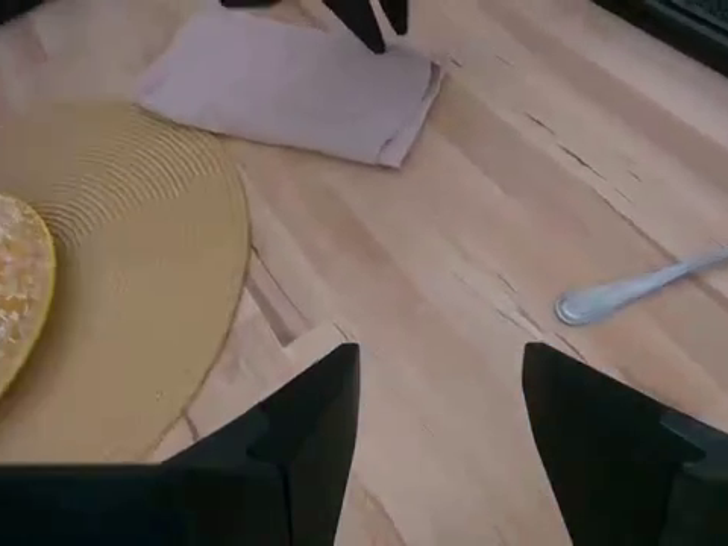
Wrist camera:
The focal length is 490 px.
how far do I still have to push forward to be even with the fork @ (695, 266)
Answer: about 17.3 centimeters
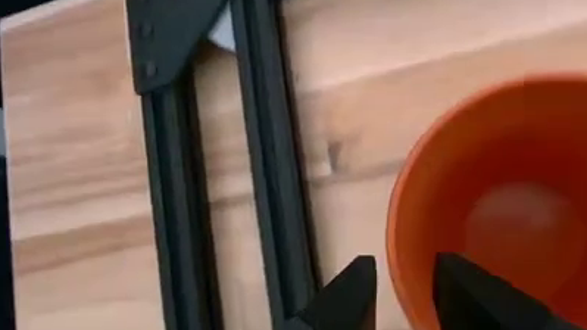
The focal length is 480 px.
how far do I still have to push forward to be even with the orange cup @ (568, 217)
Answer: about 7.7 centimeters
